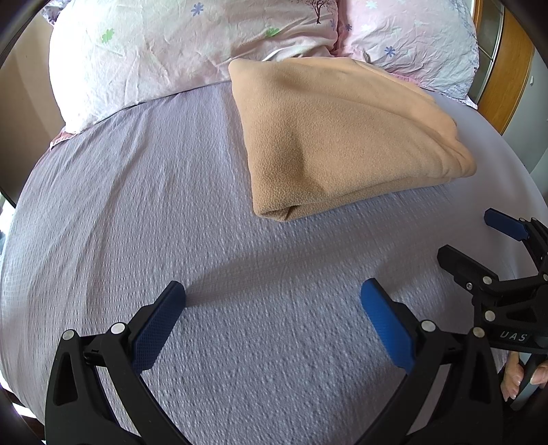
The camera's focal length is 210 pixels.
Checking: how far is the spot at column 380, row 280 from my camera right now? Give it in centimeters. 11.2cm.
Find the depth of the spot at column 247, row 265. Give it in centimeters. 11.7cm.
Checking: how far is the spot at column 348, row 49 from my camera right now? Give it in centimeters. 26.7cm.
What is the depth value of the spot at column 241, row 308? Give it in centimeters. 10.4cm.
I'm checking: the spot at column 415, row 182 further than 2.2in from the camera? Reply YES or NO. YES.
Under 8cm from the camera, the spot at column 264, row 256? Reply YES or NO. NO.
